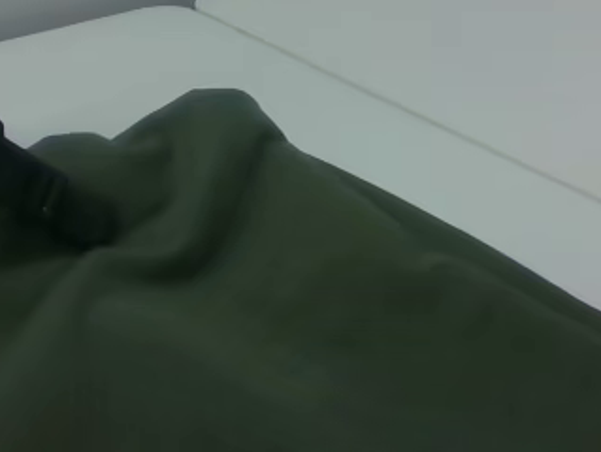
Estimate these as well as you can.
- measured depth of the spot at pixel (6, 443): 36 centimeters
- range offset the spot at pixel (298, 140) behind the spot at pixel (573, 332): 17 centimeters
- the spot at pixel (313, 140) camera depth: 58 centimeters
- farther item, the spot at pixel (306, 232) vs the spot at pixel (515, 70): the spot at pixel (515, 70)
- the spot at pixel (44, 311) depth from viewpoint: 43 centimeters
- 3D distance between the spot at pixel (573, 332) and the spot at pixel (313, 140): 21 centimeters
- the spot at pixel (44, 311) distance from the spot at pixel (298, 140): 19 centimeters
